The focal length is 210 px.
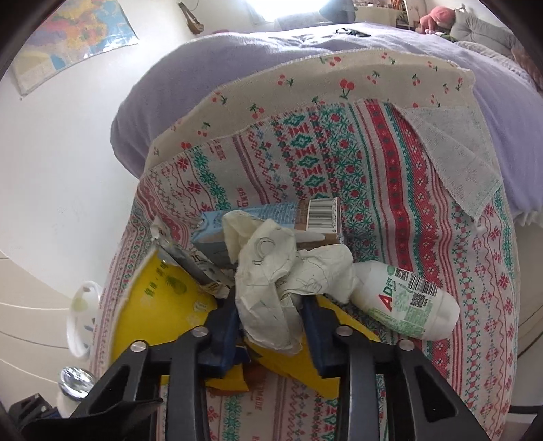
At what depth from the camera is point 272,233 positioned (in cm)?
10.5

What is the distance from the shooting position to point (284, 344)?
0.09 metres

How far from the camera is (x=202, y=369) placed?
0.200 feet

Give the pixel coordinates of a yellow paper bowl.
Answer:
[158,306]

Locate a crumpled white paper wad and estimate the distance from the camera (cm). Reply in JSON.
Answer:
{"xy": [281, 282], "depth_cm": 10.1}

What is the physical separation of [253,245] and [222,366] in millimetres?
58

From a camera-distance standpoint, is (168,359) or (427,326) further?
(427,326)

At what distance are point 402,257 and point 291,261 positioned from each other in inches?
6.14

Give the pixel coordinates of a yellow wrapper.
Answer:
(305, 367)

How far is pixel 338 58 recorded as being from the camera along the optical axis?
0.506 feet

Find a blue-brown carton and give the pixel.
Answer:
[282, 213]

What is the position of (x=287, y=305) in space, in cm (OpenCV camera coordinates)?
(0.8, 4.1, 9.6)

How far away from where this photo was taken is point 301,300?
0.10 metres

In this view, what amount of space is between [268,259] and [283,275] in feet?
0.04

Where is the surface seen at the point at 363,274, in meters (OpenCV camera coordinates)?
(0.078, 0.045, 0.161)

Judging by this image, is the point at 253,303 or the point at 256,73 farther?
the point at 256,73

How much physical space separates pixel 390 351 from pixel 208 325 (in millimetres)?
79

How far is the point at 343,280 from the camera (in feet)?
0.39

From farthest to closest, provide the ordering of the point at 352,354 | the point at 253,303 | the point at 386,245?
the point at 386,245 > the point at 253,303 > the point at 352,354

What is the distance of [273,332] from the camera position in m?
0.09

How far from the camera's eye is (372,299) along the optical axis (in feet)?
0.49

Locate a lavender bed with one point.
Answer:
[270,48]
